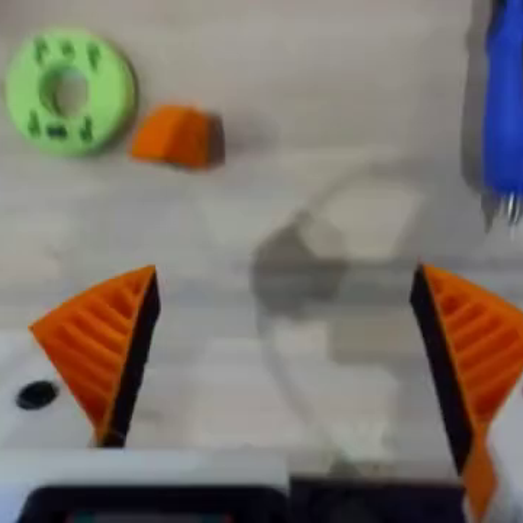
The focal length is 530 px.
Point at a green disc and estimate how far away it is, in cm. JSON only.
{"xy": [63, 51], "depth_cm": 36.7}
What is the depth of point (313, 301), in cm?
37.4
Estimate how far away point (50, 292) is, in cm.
40.2
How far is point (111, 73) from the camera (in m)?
0.360
